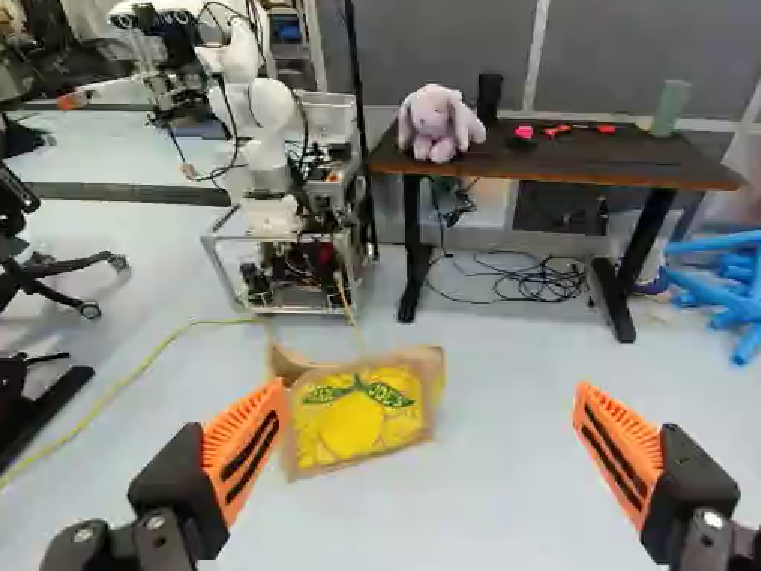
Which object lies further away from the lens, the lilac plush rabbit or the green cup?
green cup
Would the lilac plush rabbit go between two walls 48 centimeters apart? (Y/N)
Y
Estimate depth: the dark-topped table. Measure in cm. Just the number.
107.9
